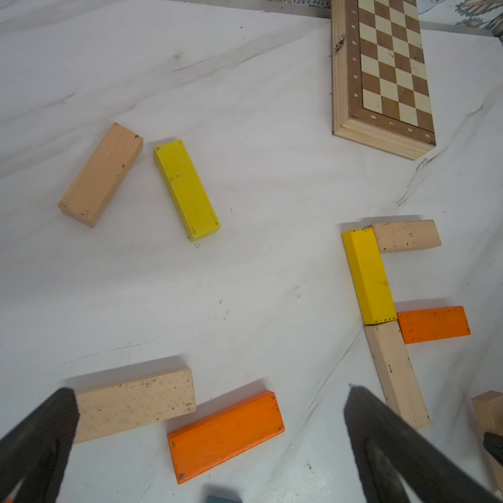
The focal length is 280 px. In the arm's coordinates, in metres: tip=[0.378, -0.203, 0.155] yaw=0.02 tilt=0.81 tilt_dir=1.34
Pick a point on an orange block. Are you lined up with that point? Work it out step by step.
Orange block: at (229, 432)
Where the gripper would land if it went straight down: (170, 370)
Error right in the picture ≈ 0.045 m
Error up in the picture ≈ -0.043 m
Picture right, in the arm's axes = (cos(yaw), sin(yaw)) = (cos(0.02), sin(0.02)) = (1.000, 0.020)
Picture up, in the arm's axes = (-sin(yaw), cos(yaw)) = (-0.020, 1.000)
Move = error right · picture right + error up · picture up = 0.045 · (1.000, 0.020) + (-0.043) · (-0.020, 1.000) = (0.046, -0.042) m
Target = tip + move = (0.378, -0.203) + (0.046, -0.042) = (0.424, -0.245) m
Length of the move = √(0.046² + (-0.042)²) = 0.062 m
Lined up (within 0.02 m)? 0.062 ≥ 0.02, so no
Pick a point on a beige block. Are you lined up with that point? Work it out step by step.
Beige block: at (125, 405)
Where the gripper would land if it went straight down: (170, 370)
Error right in the picture ≈ -0.031 m
Error up in the picture ≈ -0.021 m
Picture right, in the arm's axes = (cos(yaw), sin(yaw)) = (cos(0.02), sin(0.02)) = (1.000, 0.020)
Picture up, in the arm's axes = (-sin(yaw), cos(yaw)) = (-0.020, 1.000)
Move = error right · picture right + error up · picture up = -0.031 · (1.000, 0.020) + (-0.021) · (-0.020, 1.000) = (-0.031, -0.022) m
Target = tip + move = (0.378, -0.203) + (-0.031, -0.022) = (0.347, -0.225) m
Length of the move = √((-0.031)² + (-0.022)²) = 0.038 m
Lined up (within 0.02 m)? 0.038 ≥ 0.02, so no
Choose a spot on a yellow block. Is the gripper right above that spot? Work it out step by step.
Yellow block: at (198, 217)
Where the gripper would land if it went straight down: (170, 370)
Error right in the picture ≈ 0.019 m
Error up in the picture ≈ 0.118 m
Picture right, in the arm's axes = (cos(yaw), sin(yaw)) = (cos(0.02), sin(0.02)) = (1.000, 0.020)
Picture up, in the arm's axes = (-sin(yaw), cos(yaw)) = (-0.020, 1.000)
Move = error right · picture right + error up · picture up = 0.019 · (1.000, 0.020) + 0.118 · (-0.020, 1.000) = (0.017, 0.118) m
Target = tip + move = (0.378, -0.203) + (0.017, 0.118) = (0.395, -0.085) m
Length of the move = √(0.017² + 0.118²) = 0.119 m
Lined up (within 0.02 m)? 0.119 ≥ 0.02, so no
